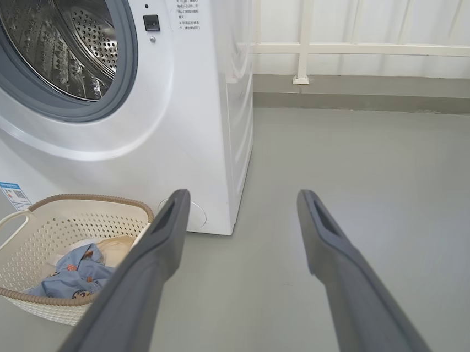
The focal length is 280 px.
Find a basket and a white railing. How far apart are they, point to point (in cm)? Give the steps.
Basket: pixel (72, 218), depth: about 59.9 cm
White railing: pixel (304, 47), depth: about 114.2 cm
Difference across the image: about 87.5 cm
Depth difference = 114.2 - 59.9 = 54.3 cm
Distance = sqrt(difference across the image^2 + depth difference^2) = sqrt(87.5^2 + 54.3^2) = 103.0 cm
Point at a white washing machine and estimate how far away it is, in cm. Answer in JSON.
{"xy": [94, 119], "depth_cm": 50.7}
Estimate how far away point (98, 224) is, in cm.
59.8
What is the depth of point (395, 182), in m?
0.747
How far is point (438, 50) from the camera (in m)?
1.048
